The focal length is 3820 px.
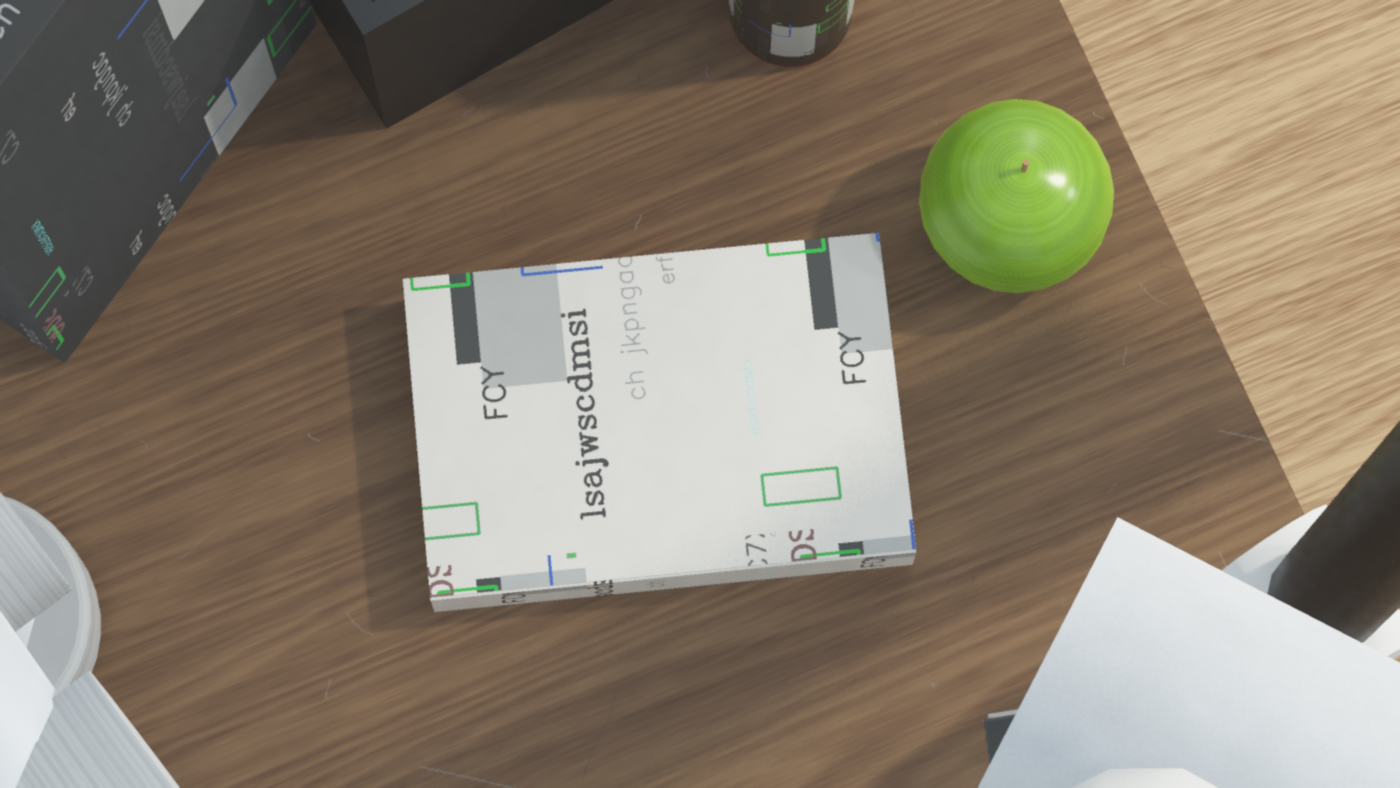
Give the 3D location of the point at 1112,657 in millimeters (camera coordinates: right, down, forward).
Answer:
(96, 62, 891)

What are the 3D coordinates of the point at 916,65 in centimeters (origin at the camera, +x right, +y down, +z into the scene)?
(9.3, -14.1, 163.4)

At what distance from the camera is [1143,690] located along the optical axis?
2.916 ft

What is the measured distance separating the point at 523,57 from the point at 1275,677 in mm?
798

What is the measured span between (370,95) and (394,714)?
26.2 cm

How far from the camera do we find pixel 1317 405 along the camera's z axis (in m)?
2.568

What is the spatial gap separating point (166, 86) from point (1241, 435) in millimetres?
467

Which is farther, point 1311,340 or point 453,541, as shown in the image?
point 1311,340

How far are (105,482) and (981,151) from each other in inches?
15.28

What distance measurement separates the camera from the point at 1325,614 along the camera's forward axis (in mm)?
1360

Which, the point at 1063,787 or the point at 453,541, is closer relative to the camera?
the point at 1063,787

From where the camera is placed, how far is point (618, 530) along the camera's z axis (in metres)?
1.557

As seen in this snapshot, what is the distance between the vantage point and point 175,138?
5.098ft

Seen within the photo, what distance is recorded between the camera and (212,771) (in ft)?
5.114

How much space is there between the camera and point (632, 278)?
1.583 m

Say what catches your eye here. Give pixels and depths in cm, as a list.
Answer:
- book (657, 422): 156.8 cm

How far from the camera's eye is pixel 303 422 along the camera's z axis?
159.5 centimetres

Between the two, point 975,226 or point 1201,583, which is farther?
point 975,226
